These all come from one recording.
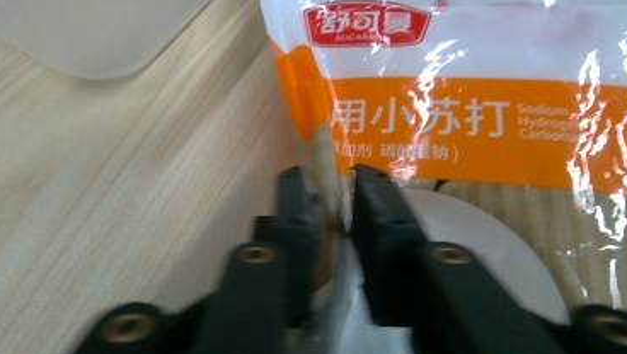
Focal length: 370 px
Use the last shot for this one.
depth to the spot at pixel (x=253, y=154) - 13.4 cm
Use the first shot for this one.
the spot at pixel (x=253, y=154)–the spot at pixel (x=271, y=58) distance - 4.6 cm
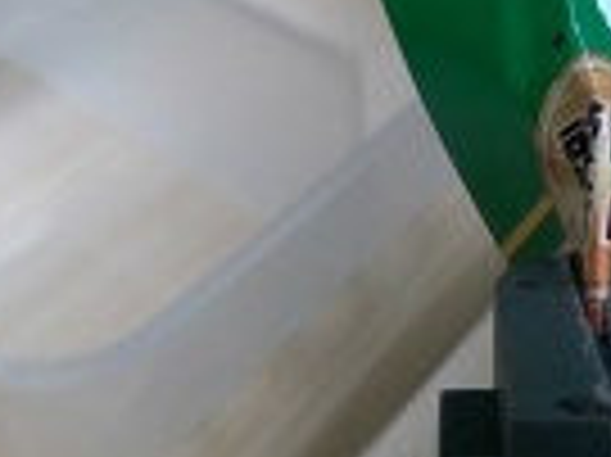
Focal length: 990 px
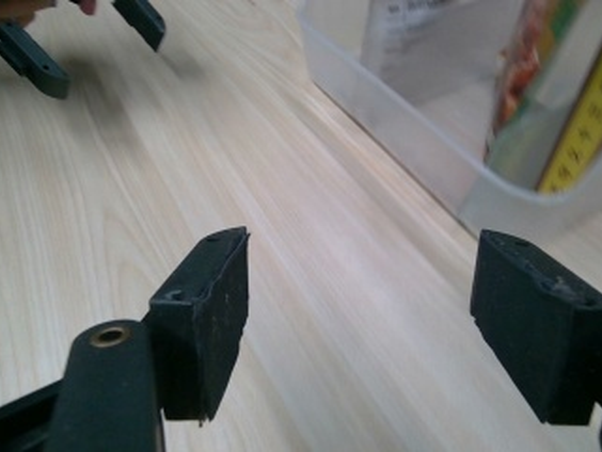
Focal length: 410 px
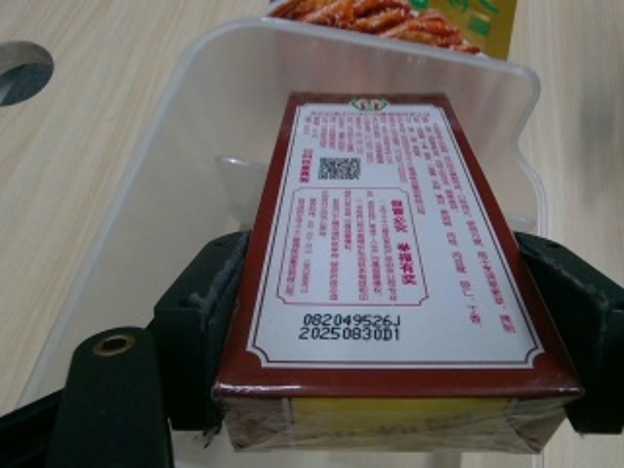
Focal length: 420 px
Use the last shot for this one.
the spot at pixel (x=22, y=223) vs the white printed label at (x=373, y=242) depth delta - 13.9 cm
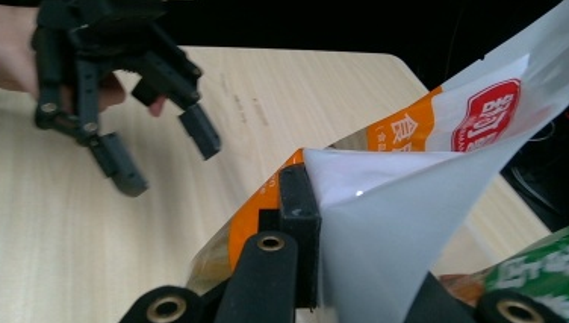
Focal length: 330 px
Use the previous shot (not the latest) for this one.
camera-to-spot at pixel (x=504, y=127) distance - 16.8 cm
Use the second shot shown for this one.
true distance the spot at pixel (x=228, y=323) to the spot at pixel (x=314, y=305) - 4.1 cm
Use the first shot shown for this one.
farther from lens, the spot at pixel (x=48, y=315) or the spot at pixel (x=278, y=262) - the spot at pixel (x=48, y=315)
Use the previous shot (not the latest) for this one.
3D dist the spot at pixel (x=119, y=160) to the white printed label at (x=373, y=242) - 19.6 cm
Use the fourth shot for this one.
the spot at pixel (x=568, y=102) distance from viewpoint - 25.1 cm
